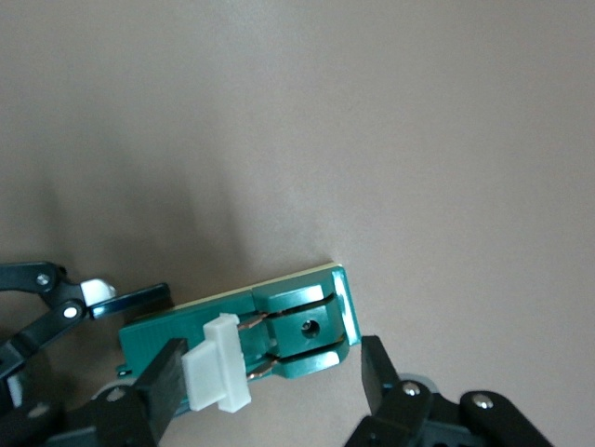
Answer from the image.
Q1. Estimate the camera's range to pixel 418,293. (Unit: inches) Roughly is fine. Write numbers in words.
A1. nine inches

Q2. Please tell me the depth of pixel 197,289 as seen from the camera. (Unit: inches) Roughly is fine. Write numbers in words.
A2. eight inches

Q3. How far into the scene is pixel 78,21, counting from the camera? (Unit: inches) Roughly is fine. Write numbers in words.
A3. eight inches

